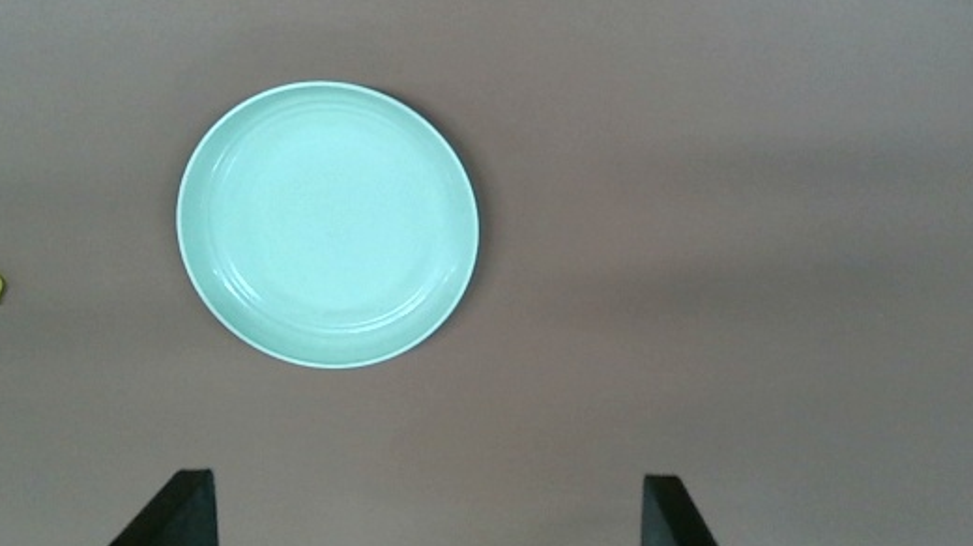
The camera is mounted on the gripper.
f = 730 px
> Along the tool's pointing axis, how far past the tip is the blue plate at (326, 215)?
Along the tool axis, the blue plate at (326, 215) sits beyond the tool tip by 34.2 cm.
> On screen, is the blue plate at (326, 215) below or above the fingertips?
In the shot, the blue plate at (326, 215) is above the fingertips.
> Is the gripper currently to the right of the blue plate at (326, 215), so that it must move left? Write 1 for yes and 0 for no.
1
